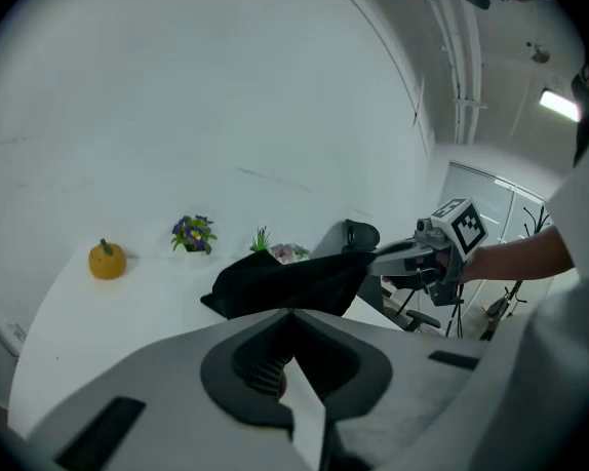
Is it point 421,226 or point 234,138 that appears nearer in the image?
point 421,226

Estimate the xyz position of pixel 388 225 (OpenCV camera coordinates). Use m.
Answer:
(0.914, -0.099, 1.381)

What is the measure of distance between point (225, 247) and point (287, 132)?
1.461ft

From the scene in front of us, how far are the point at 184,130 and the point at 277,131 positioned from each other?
0.910ft

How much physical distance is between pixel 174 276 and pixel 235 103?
0.504m

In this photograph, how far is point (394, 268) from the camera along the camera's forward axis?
0.201m

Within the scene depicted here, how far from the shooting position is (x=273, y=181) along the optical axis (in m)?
0.508

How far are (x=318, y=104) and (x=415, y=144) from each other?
138.4 cm

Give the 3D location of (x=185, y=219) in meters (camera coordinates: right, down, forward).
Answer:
(-0.292, -0.044, 0.361)

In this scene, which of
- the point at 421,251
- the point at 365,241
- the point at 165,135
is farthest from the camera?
the point at 365,241

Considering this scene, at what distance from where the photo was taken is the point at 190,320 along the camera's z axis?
0.257 metres

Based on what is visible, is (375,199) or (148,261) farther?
(375,199)

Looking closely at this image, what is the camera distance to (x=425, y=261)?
0.605ft

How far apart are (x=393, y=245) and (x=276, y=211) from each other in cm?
41.3

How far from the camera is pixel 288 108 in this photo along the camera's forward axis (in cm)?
42.7

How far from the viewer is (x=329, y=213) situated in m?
0.762

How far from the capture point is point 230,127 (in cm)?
35.8

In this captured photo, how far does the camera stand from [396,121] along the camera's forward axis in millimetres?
850

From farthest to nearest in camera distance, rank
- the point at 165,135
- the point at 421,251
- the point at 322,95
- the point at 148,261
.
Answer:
the point at 322,95 > the point at 148,261 > the point at 165,135 > the point at 421,251

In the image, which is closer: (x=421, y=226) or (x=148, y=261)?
(x=421, y=226)

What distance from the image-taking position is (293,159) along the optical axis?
1.711 feet

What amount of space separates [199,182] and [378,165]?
0.992m

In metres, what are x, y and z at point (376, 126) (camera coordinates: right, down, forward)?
(0.476, -0.628, 0.731)
